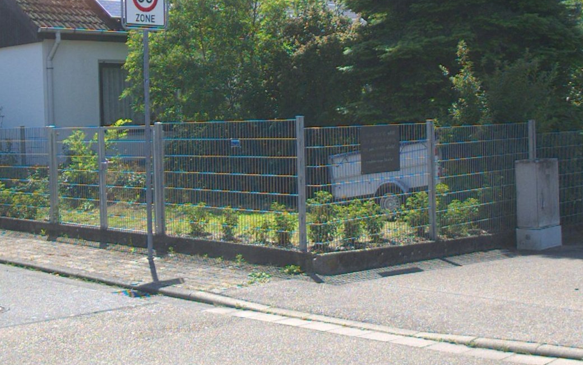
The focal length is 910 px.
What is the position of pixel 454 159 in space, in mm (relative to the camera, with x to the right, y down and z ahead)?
(2439, -338, 13786)

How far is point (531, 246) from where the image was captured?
1235cm

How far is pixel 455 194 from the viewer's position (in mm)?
13673

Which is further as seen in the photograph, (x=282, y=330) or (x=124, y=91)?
(x=124, y=91)

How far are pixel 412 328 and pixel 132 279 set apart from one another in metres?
3.72

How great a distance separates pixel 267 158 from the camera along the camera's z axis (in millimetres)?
18119

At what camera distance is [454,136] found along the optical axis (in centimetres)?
1360

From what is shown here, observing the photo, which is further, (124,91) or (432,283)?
(124,91)

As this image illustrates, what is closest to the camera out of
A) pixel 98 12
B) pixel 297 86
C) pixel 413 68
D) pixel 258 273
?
pixel 258 273

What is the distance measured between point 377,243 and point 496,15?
255 inches

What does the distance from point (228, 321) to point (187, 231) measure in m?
4.85

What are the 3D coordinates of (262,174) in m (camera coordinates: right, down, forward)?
(-0.58, -0.14, 18.13)

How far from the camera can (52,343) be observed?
696 cm

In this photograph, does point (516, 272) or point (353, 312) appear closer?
point (353, 312)

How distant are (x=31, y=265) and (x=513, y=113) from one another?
717 centimetres

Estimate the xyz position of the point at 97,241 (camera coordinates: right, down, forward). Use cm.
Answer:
(-275, 80, 1274)

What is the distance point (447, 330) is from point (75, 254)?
236 inches

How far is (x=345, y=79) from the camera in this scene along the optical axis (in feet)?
57.8

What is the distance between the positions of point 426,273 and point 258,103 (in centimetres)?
874

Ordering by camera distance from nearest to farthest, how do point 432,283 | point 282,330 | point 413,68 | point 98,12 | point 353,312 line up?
point 282,330
point 353,312
point 432,283
point 413,68
point 98,12

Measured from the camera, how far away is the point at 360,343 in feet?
22.8

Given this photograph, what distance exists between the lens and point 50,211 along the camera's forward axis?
46.1 ft

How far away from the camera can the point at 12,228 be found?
47.3ft
